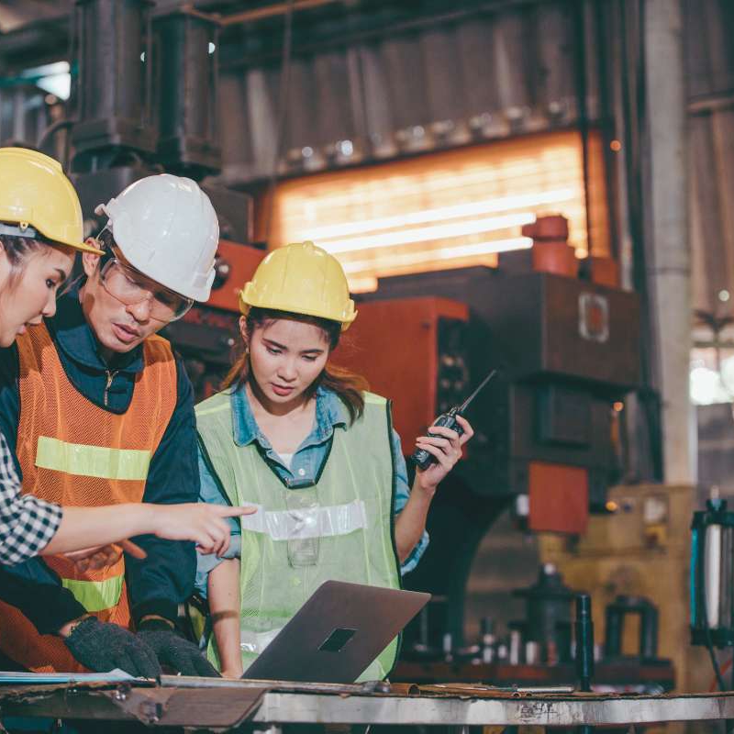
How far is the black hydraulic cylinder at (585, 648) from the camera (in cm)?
260.2
